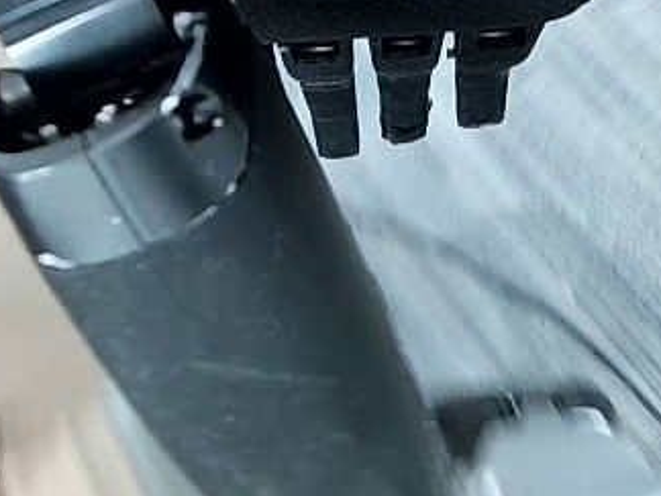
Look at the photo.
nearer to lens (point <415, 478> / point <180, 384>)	point <180, 384>
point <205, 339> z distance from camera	0.082 metres
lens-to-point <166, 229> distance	0.071 metres
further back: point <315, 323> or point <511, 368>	point <511, 368>
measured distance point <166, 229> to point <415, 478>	0.076 metres
